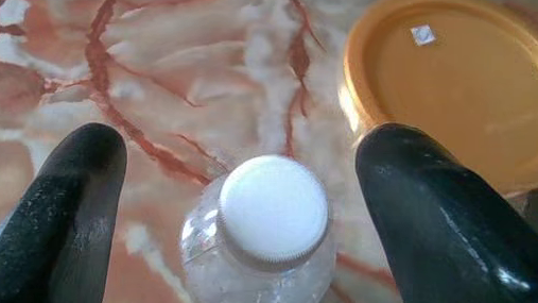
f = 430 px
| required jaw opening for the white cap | 3 cm |
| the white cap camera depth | 11 cm |
